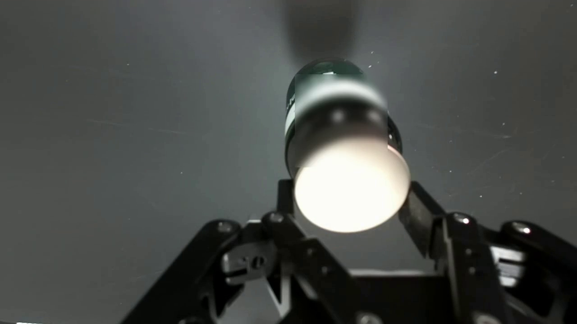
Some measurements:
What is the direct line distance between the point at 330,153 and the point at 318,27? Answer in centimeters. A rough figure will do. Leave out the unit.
20
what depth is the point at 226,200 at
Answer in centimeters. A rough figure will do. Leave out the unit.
42
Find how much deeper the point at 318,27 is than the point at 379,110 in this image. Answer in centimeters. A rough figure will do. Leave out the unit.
14
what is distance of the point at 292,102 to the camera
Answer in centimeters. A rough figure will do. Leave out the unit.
20
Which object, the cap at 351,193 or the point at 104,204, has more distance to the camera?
point at 104,204
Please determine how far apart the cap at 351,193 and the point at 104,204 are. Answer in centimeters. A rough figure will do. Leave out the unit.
38
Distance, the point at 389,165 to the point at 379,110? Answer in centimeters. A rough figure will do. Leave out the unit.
4
